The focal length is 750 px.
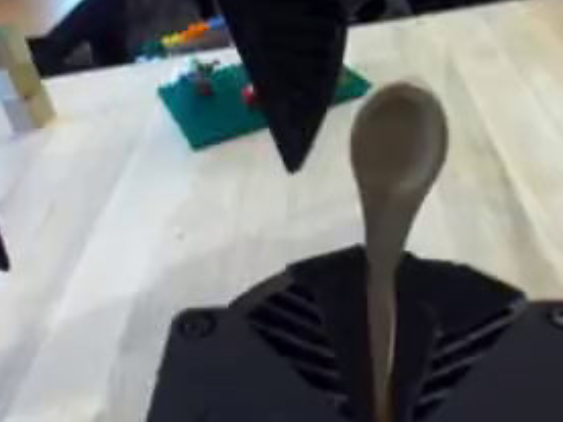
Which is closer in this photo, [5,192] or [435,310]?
[435,310]

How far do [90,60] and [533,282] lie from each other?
1381mm

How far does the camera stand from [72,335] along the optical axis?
420mm

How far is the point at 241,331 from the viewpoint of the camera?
144 millimetres

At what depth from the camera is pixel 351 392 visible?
135 mm

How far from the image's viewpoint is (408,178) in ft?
0.635

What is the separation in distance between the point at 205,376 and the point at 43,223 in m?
0.441

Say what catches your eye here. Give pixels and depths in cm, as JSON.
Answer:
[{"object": "spoon", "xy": [394, 223], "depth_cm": 19.2}]

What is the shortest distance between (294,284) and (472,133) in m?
0.395

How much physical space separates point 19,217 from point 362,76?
304mm

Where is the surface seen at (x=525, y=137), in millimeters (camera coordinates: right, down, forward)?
(170, -51, 503)

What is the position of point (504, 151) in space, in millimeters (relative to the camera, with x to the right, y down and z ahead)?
(152, -40, 492)

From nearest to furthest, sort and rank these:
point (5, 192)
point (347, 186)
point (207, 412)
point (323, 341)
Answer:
point (207, 412) → point (323, 341) → point (347, 186) → point (5, 192)

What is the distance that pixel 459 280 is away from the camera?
15.8 cm

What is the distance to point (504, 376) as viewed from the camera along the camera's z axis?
125 mm

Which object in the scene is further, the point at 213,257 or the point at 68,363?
the point at 213,257

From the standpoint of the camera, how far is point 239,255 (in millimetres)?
453

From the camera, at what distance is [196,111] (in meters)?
0.662
